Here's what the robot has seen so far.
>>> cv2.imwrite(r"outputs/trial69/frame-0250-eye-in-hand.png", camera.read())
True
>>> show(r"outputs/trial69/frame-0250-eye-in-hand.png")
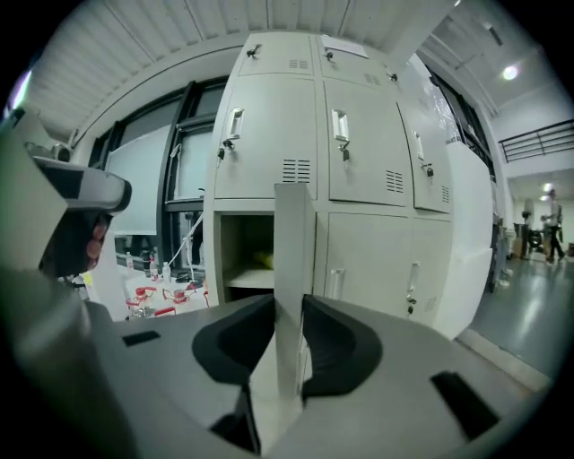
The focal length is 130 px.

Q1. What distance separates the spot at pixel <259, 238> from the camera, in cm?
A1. ~67.7 cm

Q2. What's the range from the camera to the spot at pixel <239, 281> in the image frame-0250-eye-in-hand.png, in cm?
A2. ~38.8 cm

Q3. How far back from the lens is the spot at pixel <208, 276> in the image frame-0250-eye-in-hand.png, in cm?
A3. ~32.9 cm

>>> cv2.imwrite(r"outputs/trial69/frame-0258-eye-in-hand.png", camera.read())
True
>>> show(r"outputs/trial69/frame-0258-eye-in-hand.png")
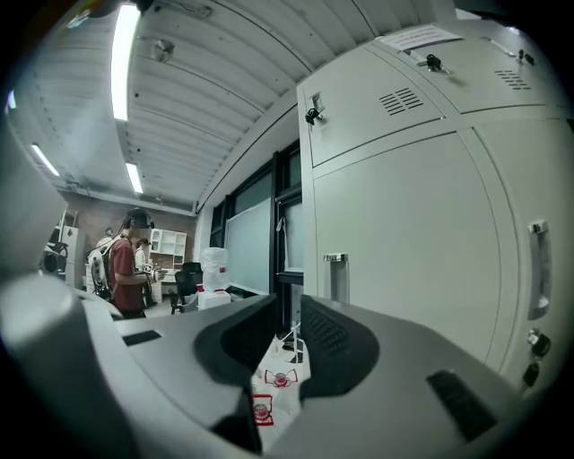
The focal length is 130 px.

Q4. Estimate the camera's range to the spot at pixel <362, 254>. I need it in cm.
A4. ~17.7 cm

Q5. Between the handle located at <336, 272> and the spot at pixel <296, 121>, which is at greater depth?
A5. The spot at pixel <296, 121>

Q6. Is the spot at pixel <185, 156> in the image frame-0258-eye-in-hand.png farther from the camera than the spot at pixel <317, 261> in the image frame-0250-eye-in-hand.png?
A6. Yes

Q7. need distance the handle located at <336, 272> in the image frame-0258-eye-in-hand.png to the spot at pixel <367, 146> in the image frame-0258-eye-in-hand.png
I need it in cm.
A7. ~21.6 cm

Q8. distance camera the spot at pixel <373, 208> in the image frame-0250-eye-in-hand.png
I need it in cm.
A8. ~32.9 cm

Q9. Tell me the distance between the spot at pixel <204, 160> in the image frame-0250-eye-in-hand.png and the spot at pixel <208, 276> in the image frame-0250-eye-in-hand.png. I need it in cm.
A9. ~120.7 cm

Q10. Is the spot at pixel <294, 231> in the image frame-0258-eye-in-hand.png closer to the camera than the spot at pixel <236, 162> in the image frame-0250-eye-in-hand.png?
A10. No

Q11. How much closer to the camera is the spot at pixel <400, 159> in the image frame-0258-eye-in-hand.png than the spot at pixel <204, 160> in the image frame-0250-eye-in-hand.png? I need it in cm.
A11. 90.2 cm

